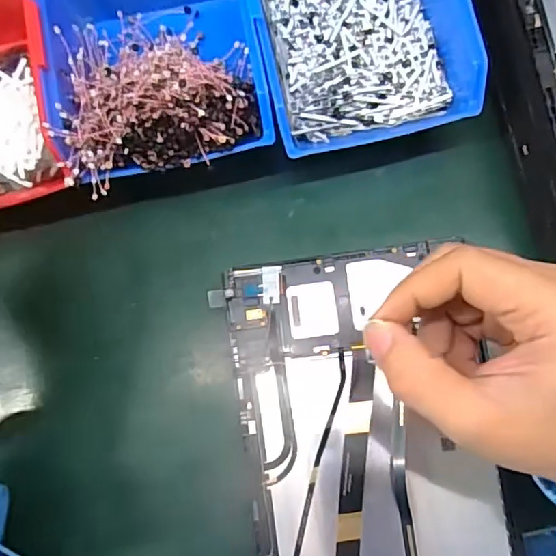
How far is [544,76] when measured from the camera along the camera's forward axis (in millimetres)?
313

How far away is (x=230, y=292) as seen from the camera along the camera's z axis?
13.02 inches

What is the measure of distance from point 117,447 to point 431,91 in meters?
0.305

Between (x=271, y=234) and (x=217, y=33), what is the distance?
144 mm

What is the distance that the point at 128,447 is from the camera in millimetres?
343

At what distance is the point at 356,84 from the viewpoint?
1.204ft

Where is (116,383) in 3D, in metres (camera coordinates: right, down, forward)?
(-0.104, 0.072, 0.357)

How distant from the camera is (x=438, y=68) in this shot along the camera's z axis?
0.356 meters

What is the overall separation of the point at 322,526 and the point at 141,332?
0.556 feet

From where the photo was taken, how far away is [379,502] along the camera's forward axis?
296 mm

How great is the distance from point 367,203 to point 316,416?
0.144 m

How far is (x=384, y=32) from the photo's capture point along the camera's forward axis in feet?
1.215

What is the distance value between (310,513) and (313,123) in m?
0.247

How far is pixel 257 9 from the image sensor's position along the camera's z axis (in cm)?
32.4

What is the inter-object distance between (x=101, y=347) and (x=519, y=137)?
0.999 ft

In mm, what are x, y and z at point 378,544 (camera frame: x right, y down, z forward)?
(59, 155, 291)

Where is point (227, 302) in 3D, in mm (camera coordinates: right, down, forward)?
(-29, 17, 331)

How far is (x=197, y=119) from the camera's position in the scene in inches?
12.99
